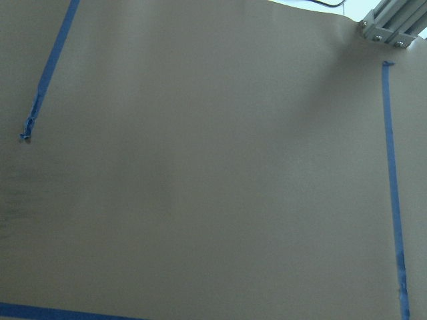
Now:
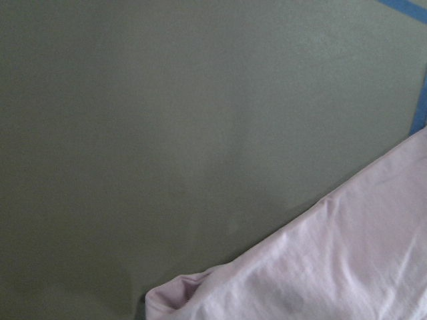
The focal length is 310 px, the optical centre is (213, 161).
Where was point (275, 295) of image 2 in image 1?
out of view
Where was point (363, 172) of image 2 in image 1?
out of view
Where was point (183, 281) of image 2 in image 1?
out of view
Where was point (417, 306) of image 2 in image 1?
out of view
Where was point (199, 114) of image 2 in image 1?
out of view
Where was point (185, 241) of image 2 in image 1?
out of view
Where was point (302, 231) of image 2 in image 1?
out of view
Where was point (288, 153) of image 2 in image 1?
out of view
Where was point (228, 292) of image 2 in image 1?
out of view
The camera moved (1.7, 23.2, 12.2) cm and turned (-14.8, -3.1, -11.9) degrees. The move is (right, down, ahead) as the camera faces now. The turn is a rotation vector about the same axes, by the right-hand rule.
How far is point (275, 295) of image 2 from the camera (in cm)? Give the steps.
In image 1: out of view, so can't triangulate
Depth ≈ 17.7 cm
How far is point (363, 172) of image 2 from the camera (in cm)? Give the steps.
In image 1: out of view, so can't triangulate
Depth ≈ 19.1 cm
